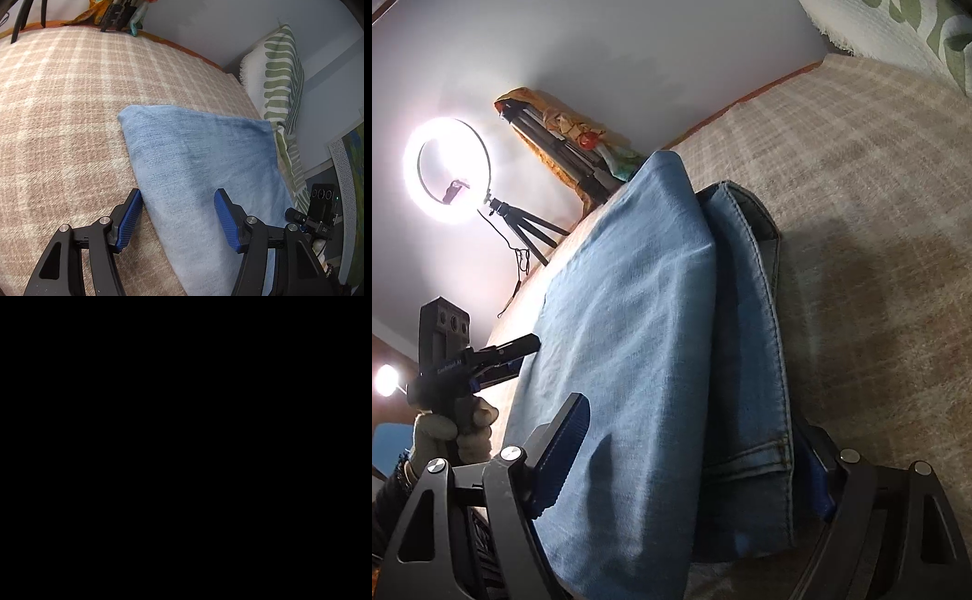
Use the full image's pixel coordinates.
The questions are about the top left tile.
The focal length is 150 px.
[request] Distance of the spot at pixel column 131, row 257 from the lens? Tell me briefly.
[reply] Depth: 3.5 inches.
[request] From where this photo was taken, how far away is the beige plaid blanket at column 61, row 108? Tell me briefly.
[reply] 4.2 inches, roughly.
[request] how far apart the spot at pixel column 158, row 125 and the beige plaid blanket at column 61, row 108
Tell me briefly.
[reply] Approximately 4.0 inches.
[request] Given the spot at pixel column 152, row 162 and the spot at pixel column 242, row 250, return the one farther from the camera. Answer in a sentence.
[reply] That would be the spot at pixel column 152, row 162.
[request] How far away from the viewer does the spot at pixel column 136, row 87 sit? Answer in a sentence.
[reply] The spot at pixel column 136, row 87 sits about 7.1 inches away.
